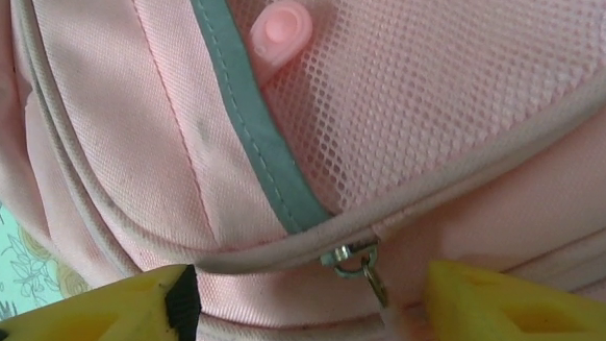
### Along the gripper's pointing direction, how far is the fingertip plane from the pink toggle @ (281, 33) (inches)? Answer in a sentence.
Looking down the gripper's axis, the fingertips are behind the pink toggle @ (281, 33) by 0.7 in.

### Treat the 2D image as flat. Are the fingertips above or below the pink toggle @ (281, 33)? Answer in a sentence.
The fingertips appear below the pink toggle @ (281, 33) in the 2D image.

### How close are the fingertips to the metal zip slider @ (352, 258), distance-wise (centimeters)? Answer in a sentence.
Measured at the fingertips, my distance to the metal zip slider @ (352, 258) is 2.0 cm.

